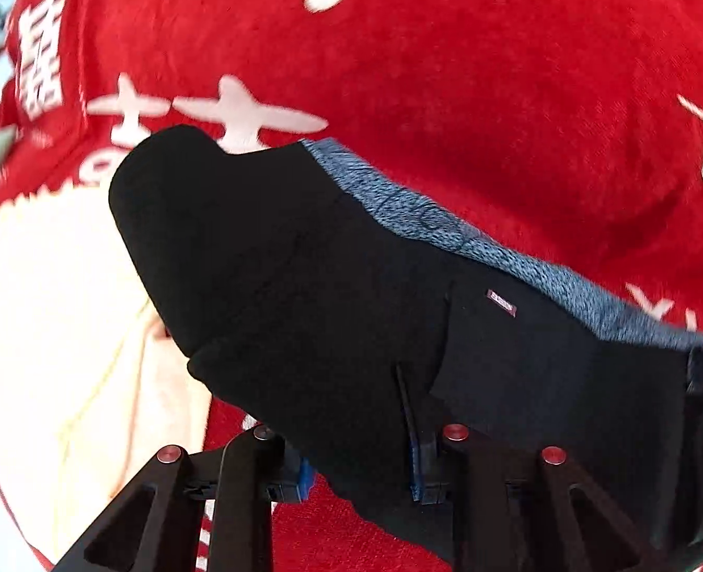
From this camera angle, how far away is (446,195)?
0.851ft

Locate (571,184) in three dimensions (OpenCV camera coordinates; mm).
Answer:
(170, -78, 199)

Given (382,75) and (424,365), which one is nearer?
(424,365)

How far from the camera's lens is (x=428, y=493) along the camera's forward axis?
0.066 meters

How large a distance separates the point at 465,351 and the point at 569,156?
169 mm

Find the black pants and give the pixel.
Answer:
[359,307]

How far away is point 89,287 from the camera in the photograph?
0.192m

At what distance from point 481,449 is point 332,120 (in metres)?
0.264

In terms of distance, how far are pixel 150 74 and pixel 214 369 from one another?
1.222ft

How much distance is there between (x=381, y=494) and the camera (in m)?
0.086

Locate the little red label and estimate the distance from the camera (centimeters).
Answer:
[502,303], 17.5 centimeters

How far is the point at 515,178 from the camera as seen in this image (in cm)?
22.2

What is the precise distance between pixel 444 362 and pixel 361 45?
0.220m

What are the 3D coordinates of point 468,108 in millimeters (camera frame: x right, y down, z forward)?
(84, -129, 198)

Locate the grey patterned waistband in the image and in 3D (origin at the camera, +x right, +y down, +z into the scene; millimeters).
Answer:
[464, 234], at (70, -32, 189)

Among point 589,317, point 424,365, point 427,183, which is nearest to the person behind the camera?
point 424,365

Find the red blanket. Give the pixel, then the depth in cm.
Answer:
[464,87], 18.7 cm

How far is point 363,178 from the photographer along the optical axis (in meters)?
0.184

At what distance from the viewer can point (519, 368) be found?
0.156 metres

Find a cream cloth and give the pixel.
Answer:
[46,323]

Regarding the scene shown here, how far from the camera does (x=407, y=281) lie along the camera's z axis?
0.162 metres

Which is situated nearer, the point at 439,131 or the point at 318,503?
the point at 318,503
